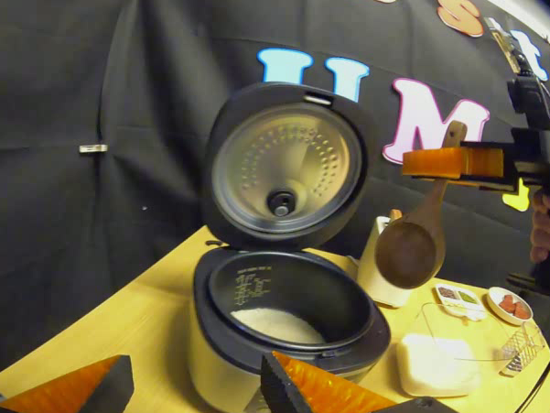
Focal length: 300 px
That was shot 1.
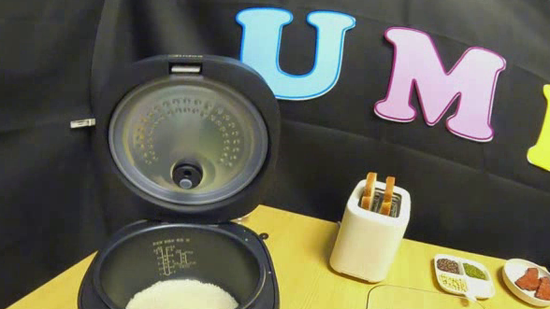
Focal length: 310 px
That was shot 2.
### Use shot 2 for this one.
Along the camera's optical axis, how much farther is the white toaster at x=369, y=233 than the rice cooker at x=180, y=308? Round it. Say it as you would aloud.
Fifteen centimetres

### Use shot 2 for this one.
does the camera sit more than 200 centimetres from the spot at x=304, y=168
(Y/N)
N

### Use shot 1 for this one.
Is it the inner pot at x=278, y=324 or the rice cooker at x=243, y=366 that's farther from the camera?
The inner pot

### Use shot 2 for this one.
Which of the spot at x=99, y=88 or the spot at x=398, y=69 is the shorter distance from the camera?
The spot at x=398, y=69

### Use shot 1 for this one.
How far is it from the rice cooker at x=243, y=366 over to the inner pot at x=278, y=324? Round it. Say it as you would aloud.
Twenty-one centimetres

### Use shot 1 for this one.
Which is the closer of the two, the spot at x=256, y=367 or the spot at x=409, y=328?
The spot at x=256, y=367

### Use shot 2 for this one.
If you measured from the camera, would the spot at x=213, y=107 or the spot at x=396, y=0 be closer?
The spot at x=213, y=107

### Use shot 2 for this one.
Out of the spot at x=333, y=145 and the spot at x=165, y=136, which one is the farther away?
The spot at x=333, y=145

